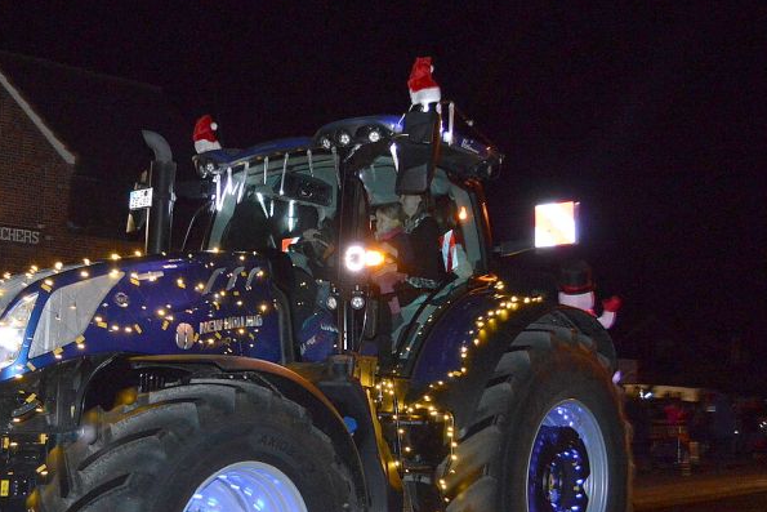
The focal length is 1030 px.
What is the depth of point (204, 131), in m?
6.969
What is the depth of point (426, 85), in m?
5.543
